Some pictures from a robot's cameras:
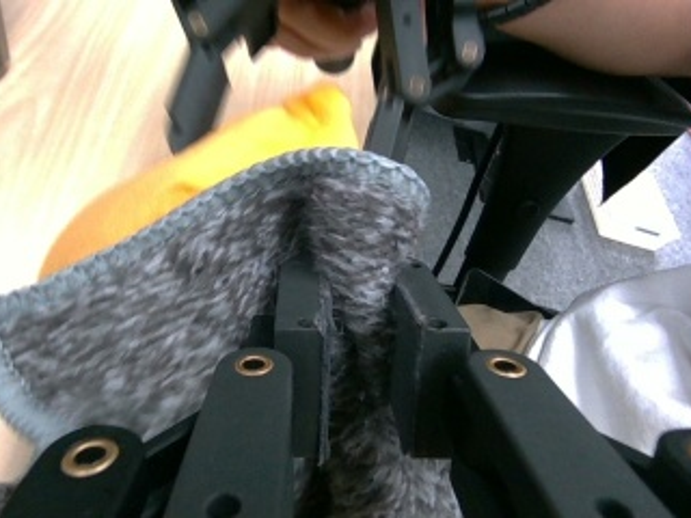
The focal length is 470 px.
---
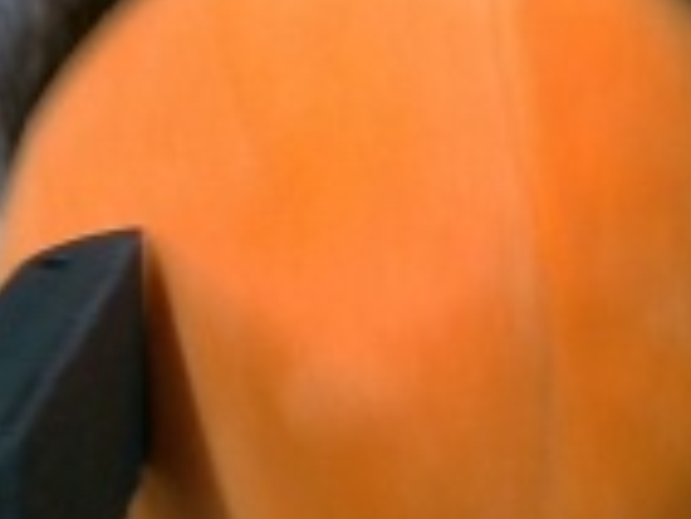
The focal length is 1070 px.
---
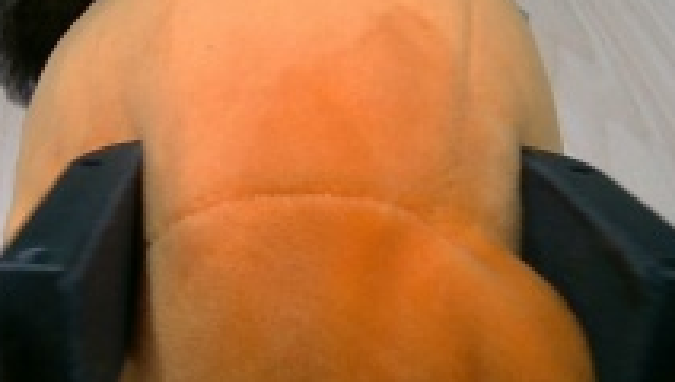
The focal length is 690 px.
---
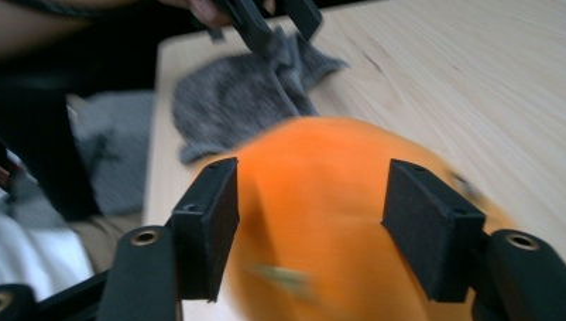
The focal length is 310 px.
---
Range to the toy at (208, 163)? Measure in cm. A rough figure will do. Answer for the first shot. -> 13 centimeters
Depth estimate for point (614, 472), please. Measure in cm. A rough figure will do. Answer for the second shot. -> 8 centimeters
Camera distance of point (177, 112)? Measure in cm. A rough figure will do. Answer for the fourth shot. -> 30 centimeters
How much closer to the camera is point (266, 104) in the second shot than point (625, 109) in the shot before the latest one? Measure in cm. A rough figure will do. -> 16 centimeters
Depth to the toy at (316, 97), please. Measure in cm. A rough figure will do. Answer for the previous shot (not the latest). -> 8 centimeters
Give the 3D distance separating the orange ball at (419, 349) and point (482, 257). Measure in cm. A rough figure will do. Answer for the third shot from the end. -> 1 centimeter
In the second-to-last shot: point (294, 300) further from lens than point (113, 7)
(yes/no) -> no
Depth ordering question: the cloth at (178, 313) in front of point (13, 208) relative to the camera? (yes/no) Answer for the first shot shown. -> yes
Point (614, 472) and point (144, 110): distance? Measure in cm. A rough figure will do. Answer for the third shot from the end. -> 5 centimeters
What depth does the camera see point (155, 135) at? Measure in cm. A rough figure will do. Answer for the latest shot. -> 32 centimeters
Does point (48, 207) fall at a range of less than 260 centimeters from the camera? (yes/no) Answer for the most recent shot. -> yes
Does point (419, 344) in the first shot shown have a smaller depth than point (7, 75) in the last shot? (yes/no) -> yes
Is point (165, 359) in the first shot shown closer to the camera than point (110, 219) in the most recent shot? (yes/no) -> yes
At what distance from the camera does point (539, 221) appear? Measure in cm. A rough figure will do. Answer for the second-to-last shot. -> 9 centimeters
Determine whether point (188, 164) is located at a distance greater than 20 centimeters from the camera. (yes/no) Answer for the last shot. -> yes
